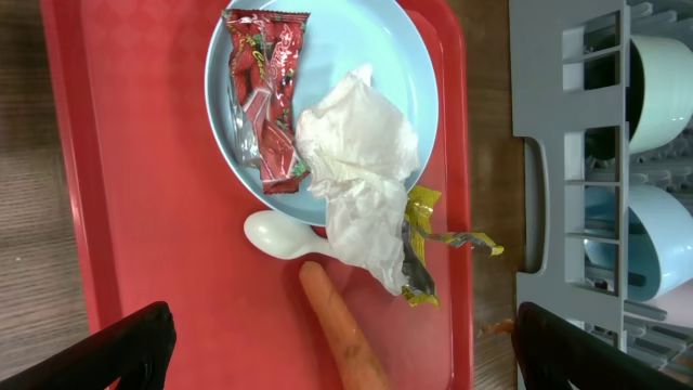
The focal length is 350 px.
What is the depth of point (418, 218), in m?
0.295
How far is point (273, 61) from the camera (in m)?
0.228
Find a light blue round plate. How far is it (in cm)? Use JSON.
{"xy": [362, 31], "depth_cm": 27.7}
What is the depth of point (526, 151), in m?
0.385
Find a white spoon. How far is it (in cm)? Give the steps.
Pixel: (283, 237)
Edge pixels: (246, 221), (318, 253)
Size in the image = √((318 − 246)² + (253 − 221)²) = 79 px
True size ≈ 6.0 cm
Depth = focal length × true size ÷ size in the image = 350 × 6.0 ÷ 79 = 26.6 cm
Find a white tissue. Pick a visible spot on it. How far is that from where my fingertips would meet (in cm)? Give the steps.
Where the fingertips would meet: at (343, 320), depth ≈ 9.5 cm
White tissue: at (357, 141), depth ≈ 22.9 cm
Ahead = object depth − fingertip depth = 22.9 − 9.5 = 13.4 cm
Right of the fingertips ≈ 0.8 cm
Down from the fingertips ≈ -6.9 cm
Straight-line distance = √(ahead² + right² + down²) = √(13.4² + 0.8² + (-6.9)²) = 15.1 cm
